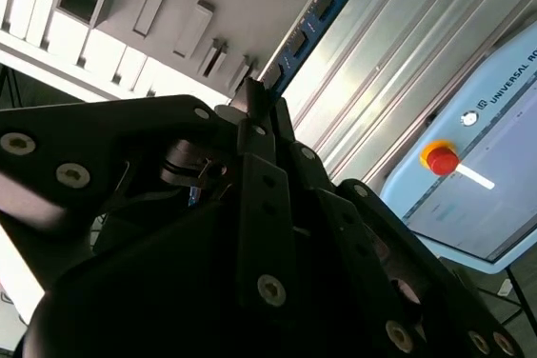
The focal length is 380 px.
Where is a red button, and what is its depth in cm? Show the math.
Location: (443, 161)
Opposite edges: (437, 149), (449, 173)
Size in the image = sqrt((449 - 437)**2 + (173 - 149)**2) = 27 px
Real size ~ 2.9 cm
Depth = focal length * real size / size in the image = 380 * 2.9 / 27 = 40.8 cm
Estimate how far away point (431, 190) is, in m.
0.432
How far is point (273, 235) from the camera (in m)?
0.081
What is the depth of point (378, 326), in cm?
6.9
